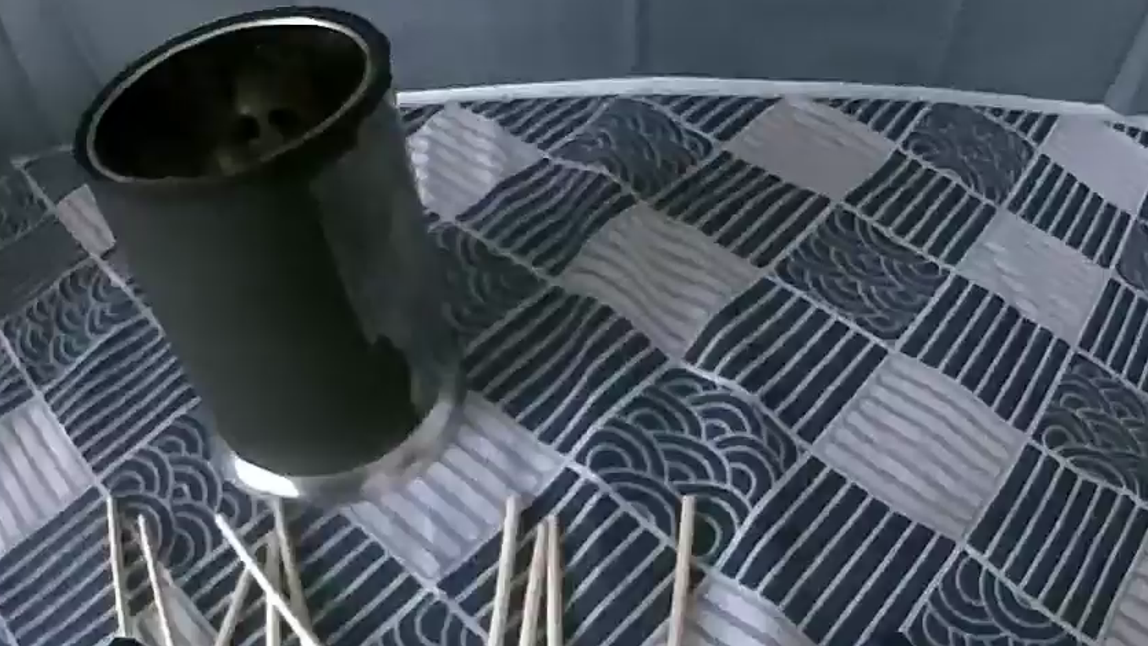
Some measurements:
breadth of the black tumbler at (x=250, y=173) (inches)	4.0
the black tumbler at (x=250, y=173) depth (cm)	22.3
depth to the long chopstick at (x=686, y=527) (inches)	12.6
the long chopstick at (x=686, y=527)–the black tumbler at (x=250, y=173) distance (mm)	205
